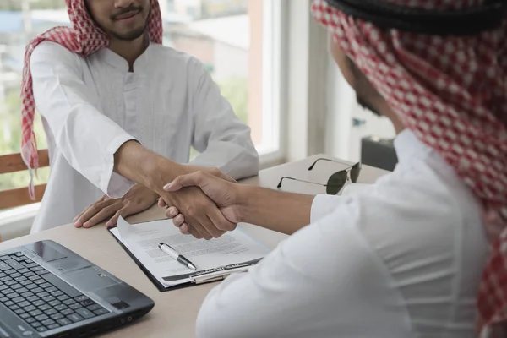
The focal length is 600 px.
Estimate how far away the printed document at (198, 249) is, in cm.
139.7
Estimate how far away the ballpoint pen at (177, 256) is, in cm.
133.5
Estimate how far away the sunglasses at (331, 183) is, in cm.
178.9
